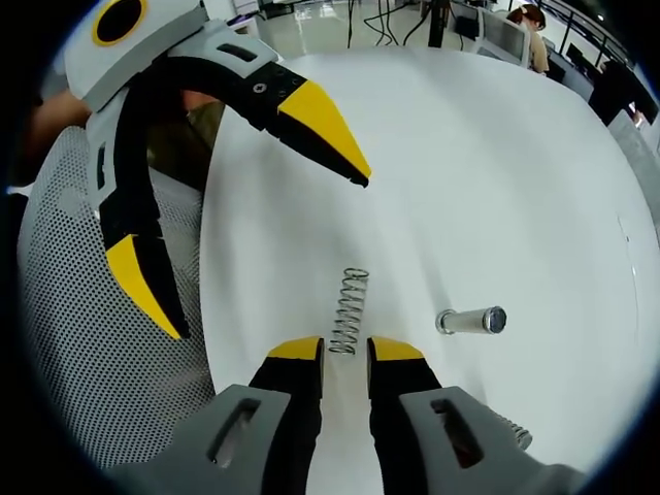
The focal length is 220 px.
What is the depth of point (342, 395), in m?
0.110
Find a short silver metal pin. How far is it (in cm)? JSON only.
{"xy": [471, 321], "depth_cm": 8.0}
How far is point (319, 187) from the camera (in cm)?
16.4
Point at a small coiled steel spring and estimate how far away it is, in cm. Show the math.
Position in the image: (351, 310)
Edges: (336, 308), (362, 313)
Size in pixels = sqrt((362 - 336)^2 + (313 - 308)^2) = 26 px
Real size: about 1.6 cm
Distance from the camera = focal length * real size / size in pixels = 220 * 1.6 / 26 = 13.5 cm
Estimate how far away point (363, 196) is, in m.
0.157
